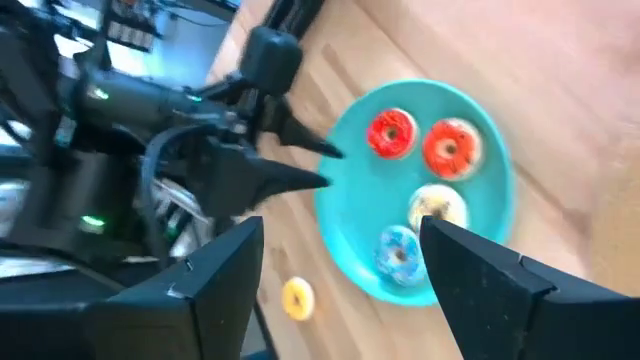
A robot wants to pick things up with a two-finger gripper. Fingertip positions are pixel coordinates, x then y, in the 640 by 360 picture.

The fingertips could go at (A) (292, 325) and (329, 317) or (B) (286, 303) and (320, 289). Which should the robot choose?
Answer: B

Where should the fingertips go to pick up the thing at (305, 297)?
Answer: [[296, 269], [309, 326]]

